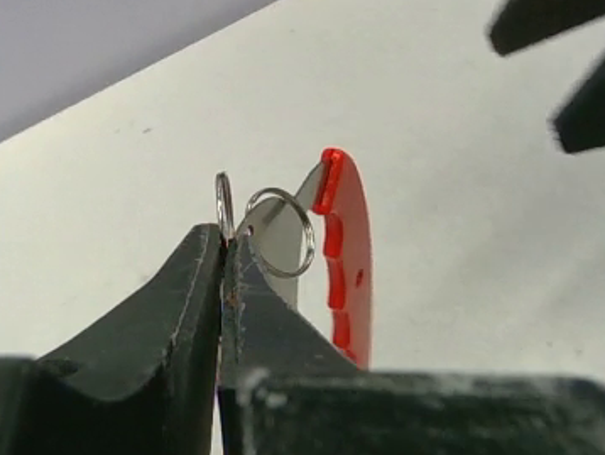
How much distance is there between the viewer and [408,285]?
1.658 ft

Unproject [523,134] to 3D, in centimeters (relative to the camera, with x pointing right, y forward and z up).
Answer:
(19.5, 60.1, 8.3)

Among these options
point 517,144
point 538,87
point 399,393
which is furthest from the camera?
point 538,87

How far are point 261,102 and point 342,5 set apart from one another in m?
0.19

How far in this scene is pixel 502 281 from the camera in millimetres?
502

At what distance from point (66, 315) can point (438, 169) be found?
1.080 ft

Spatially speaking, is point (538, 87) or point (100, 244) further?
point (538, 87)

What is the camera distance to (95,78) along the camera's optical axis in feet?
2.26

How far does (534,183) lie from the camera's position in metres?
0.56

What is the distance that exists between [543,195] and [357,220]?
378mm

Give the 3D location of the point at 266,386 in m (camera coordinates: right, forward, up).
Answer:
(-0.002, 0.034, -0.008)

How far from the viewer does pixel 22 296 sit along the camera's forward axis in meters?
0.52

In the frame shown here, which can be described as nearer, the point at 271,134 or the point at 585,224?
the point at 585,224

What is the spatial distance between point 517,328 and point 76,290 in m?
0.33

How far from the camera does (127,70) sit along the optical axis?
712mm

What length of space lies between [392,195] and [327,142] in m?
0.09

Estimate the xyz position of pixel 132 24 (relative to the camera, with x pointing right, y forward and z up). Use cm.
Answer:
(-18.1, 68.1, 21.6)

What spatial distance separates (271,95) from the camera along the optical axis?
664mm

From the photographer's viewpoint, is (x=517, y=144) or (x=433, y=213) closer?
(x=433, y=213)

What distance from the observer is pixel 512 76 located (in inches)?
25.75

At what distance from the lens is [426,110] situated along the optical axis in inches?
24.89

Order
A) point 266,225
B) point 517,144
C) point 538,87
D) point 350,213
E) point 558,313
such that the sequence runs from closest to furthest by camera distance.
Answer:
point 266,225, point 350,213, point 558,313, point 517,144, point 538,87

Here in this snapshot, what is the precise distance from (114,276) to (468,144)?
12.85 inches
